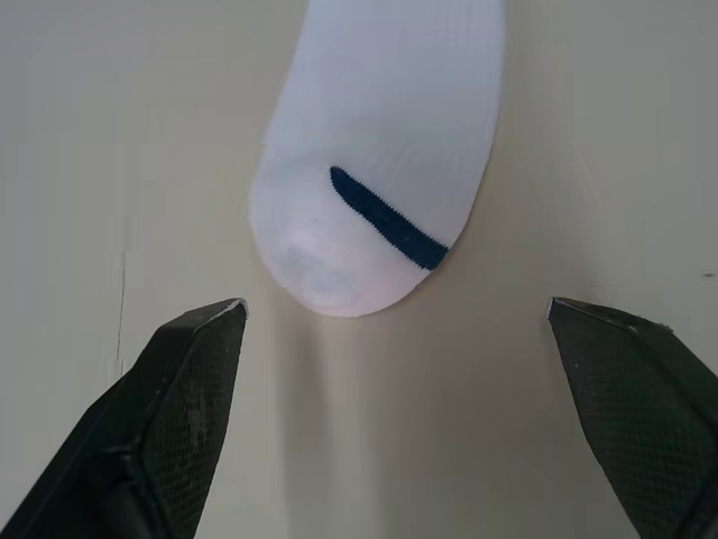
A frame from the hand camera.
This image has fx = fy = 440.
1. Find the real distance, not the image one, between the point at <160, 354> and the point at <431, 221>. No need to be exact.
roughly 3 inches
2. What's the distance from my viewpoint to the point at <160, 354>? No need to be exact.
Around 3 inches.
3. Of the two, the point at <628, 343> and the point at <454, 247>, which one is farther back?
The point at <454, 247> is the farther one.
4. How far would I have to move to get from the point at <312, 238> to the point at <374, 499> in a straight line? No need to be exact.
3 inches
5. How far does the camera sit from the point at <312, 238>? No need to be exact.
Close to 5 inches.
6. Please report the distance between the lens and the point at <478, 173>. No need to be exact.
The point at <478, 173> sits about 5 inches away.
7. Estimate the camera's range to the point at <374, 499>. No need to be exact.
Roughly 5 inches.
